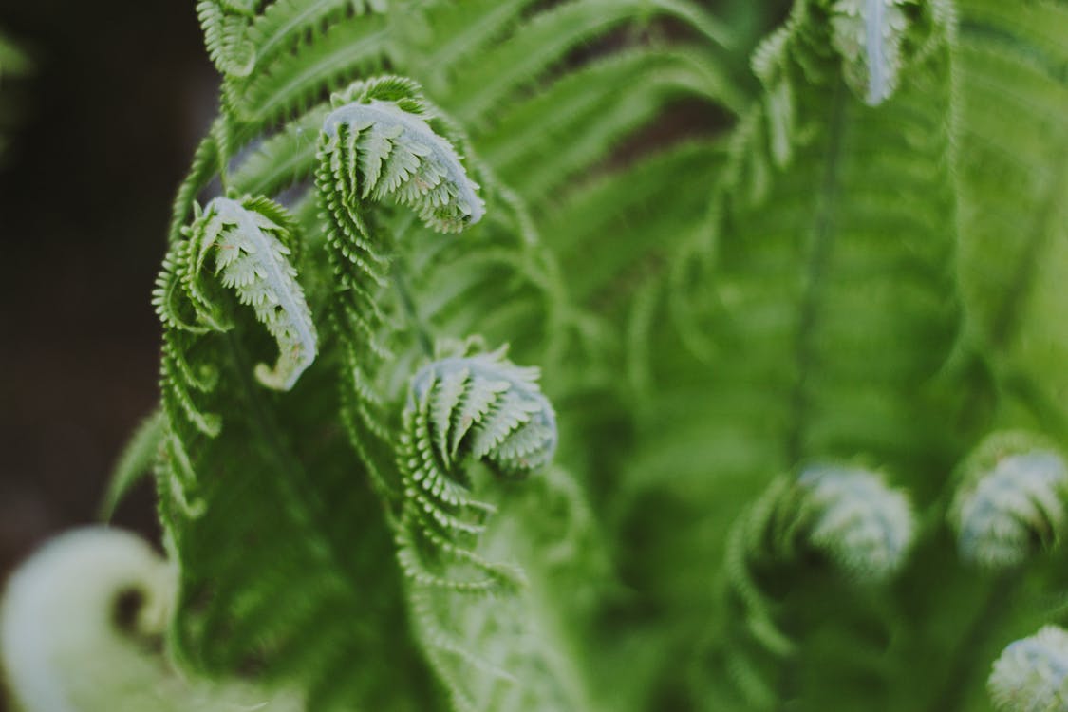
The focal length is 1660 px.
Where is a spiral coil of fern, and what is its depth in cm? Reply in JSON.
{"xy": [361, 263], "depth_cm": 46.6}
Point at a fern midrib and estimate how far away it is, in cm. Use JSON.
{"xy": [818, 272], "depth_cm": 63.4}
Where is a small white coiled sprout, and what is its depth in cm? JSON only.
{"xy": [857, 520], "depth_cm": 56.7}
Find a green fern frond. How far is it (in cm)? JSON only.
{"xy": [252, 279], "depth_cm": 44.4}
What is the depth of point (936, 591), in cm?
66.6
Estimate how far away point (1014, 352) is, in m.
0.689
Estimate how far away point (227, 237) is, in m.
0.449
